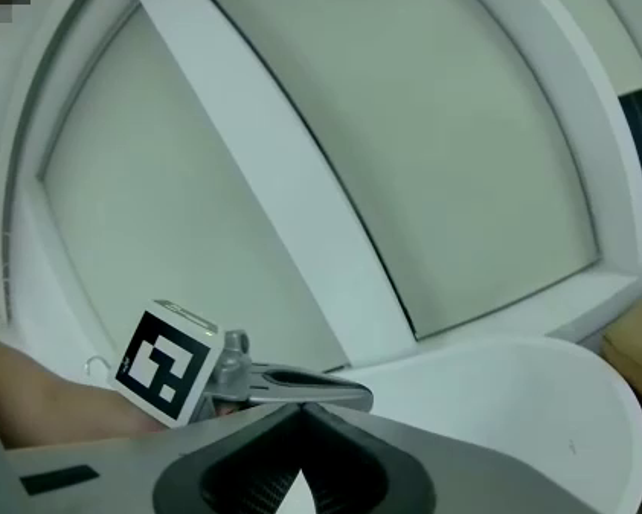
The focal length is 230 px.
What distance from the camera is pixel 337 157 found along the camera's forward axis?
745 millimetres

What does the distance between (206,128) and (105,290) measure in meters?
1.205

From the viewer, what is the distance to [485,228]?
27.07 inches

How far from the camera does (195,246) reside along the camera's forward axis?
899 millimetres

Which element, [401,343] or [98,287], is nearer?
[401,343]

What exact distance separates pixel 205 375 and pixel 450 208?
0.798 meters

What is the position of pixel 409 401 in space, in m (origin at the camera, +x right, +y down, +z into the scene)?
(0.284, 0.437, 0.605)

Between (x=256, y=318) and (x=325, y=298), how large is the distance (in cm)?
39.6

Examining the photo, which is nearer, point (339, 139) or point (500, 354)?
point (500, 354)

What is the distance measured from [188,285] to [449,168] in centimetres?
112.4

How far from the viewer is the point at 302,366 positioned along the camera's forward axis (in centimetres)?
90.4

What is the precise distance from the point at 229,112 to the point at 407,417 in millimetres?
1070

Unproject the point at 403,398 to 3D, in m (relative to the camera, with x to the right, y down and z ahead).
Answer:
(0.264, 0.428, 0.610)

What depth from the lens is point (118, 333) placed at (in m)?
1.178

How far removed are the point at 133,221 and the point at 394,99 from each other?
4.023ft

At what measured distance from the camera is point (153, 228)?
3.048 ft

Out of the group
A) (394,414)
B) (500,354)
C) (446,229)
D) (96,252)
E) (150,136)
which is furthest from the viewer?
(96,252)

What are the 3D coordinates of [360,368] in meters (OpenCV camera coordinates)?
(0.134, 0.356, 0.684)

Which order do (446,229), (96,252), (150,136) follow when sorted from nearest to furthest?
(446,229) < (150,136) < (96,252)

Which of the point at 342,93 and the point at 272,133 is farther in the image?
the point at 342,93

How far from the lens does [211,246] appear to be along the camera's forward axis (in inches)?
34.84

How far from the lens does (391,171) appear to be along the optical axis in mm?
720

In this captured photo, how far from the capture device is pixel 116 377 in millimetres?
105
